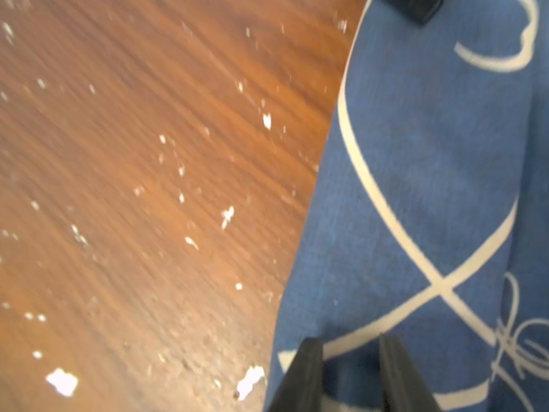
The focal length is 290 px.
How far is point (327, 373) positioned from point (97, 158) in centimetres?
15.9

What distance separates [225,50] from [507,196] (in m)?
0.166

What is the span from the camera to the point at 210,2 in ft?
0.615

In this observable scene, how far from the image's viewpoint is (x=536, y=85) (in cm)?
10.9

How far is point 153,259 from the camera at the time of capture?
0.528ft

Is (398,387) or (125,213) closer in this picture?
(398,387)

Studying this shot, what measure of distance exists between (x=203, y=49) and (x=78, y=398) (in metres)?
0.176

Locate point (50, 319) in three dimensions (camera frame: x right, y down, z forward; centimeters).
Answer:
(-10.5, 5.0, 16.7)

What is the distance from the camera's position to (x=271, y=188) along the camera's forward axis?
0.154m

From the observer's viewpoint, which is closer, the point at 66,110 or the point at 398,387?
the point at 398,387

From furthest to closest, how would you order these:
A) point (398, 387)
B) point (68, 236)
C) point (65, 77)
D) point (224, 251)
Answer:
1. point (65, 77)
2. point (68, 236)
3. point (224, 251)
4. point (398, 387)

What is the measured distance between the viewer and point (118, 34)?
0.647 ft

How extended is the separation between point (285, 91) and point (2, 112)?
168 mm

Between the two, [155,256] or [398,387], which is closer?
[398,387]

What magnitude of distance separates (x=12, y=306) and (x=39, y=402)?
4.5 centimetres

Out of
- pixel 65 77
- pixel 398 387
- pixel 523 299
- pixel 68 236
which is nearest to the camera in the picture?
pixel 398 387

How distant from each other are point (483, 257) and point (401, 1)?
104 millimetres

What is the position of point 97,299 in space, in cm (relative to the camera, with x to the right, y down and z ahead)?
(-8.3, 4.2, 16.3)

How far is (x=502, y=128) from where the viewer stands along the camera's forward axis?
0.338 ft

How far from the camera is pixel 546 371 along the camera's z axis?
0.317 ft

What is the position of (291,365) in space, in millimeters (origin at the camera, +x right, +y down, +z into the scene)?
(6, 40, 81)

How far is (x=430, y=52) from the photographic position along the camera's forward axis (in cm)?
11.6

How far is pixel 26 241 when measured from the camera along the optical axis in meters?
0.179
